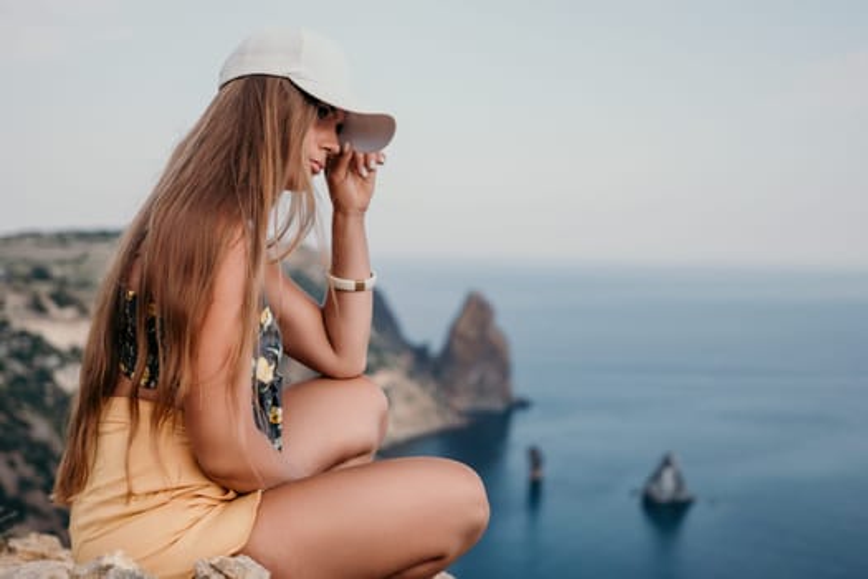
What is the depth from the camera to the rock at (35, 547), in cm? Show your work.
Opposite edges: (0, 551), (68, 550)
Actual span across the line of sight ≈ 24.7 cm
Span in pixels = √((68 - 0)² + (551 - 550)²) = 68 px
Focal length ≈ 850 px
Depth = focal length · actual span / span in pixels = 850 · 24.7 / 68 = 308.8 cm
